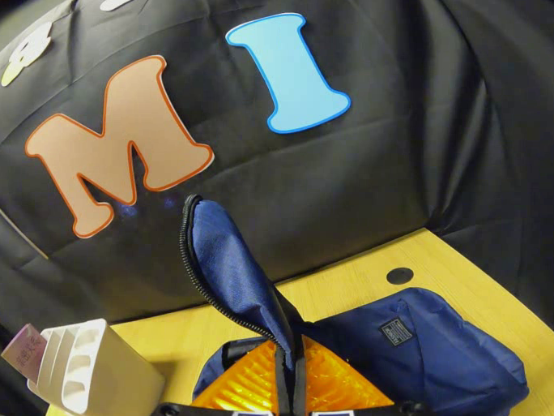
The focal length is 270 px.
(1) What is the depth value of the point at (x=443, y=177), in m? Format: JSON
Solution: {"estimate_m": 0.46}
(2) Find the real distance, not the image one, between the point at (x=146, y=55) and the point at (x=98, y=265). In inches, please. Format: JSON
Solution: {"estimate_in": 19}
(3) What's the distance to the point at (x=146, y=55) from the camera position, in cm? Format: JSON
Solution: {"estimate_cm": 33}
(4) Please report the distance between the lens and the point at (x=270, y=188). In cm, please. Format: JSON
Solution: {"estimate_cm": 45}
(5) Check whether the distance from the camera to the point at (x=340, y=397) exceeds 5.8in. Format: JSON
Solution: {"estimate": false}
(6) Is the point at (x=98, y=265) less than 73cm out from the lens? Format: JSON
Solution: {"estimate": true}
